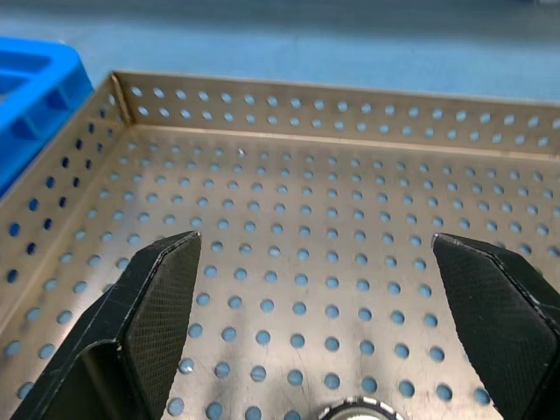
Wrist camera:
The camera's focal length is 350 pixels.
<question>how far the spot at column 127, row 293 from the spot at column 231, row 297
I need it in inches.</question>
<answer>4.3 inches</answer>
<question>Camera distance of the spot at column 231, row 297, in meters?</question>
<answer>0.172 meters</answer>
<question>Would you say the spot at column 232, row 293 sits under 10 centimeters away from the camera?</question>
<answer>no</answer>
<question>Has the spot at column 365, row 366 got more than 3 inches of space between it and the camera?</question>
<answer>yes</answer>
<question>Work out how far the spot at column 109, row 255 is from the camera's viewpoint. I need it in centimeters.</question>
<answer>18.6 centimeters</answer>
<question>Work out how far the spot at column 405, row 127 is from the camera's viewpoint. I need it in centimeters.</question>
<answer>24.4 centimeters</answer>
